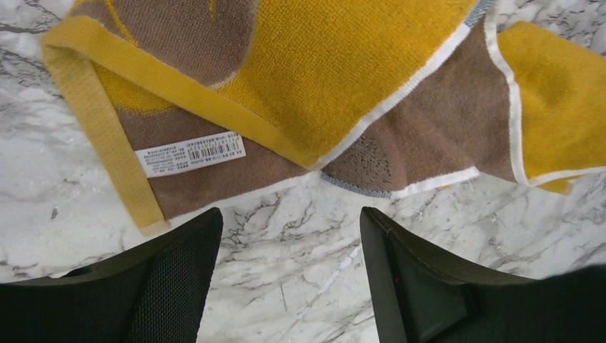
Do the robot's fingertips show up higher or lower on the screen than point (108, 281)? higher
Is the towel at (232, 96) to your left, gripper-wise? yes
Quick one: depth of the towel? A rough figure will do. 16cm
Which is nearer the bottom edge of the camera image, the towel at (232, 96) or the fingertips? the fingertips
